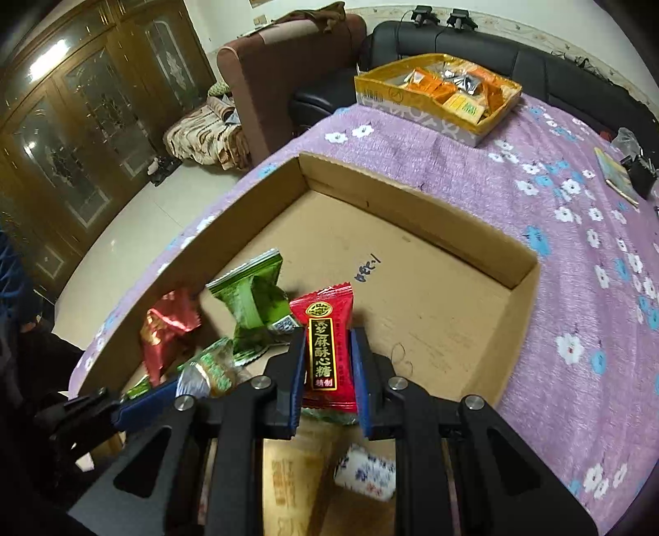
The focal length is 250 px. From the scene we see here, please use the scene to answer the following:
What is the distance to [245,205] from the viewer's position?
0.619 ft

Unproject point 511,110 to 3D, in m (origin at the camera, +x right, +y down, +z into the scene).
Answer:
(0.295, -0.259, 0.262)

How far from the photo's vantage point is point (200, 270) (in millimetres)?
179

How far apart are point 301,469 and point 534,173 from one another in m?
0.320

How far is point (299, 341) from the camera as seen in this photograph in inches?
4.15

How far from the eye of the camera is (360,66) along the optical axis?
108.2cm

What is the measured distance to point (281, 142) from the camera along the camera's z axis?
1.187 metres

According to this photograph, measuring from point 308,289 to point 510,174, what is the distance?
226 millimetres

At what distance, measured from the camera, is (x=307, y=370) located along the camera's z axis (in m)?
0.106

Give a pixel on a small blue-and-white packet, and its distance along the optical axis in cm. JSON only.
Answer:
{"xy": [367, 474], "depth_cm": 8.9}

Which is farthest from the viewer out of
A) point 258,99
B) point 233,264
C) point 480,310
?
point 258,99

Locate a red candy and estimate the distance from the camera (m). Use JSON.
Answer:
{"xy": [325, 330], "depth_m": 0.118}

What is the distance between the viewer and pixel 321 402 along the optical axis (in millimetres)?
101

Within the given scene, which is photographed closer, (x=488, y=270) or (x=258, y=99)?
(x=488, y=270)

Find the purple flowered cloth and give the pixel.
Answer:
(577, 248)

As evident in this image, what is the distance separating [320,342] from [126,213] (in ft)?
9.222

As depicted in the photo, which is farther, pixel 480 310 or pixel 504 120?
pixel 504 120

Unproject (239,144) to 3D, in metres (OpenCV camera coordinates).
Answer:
(-0.495, -0.720, 1.243)

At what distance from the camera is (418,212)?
158 millimetres

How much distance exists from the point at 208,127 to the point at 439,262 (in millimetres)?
1886
